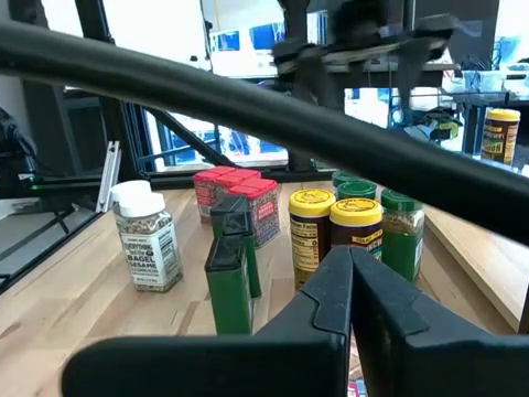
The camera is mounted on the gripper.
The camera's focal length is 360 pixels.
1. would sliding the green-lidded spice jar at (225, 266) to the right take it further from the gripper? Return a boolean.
False
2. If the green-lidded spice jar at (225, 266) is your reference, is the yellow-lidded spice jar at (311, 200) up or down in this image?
Up.
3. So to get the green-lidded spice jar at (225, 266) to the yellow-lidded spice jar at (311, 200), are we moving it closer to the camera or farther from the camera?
Farther.
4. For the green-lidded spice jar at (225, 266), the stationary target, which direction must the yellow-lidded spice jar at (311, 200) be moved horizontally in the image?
Left.
